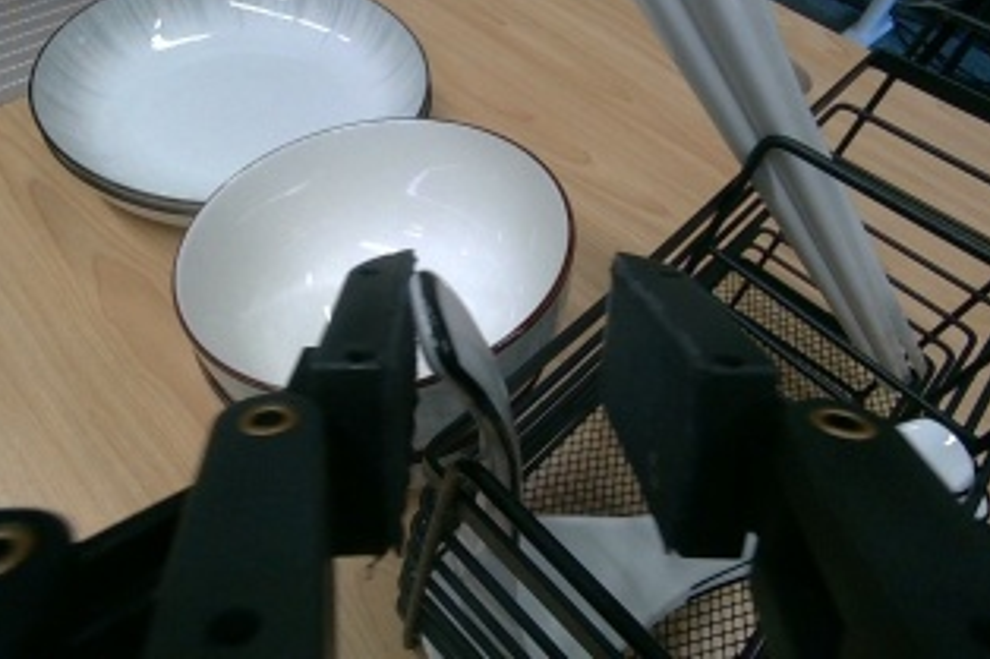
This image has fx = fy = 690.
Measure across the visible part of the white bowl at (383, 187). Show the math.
Real size ≈ 11.2 cm
Edge pixels: (176, 272), (571, 235)
Size in pixels = √((571 - 176)² + (272 - 235)²) = 397 px
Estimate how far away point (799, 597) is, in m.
0.067
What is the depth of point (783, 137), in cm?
14.6
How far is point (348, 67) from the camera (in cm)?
36.4
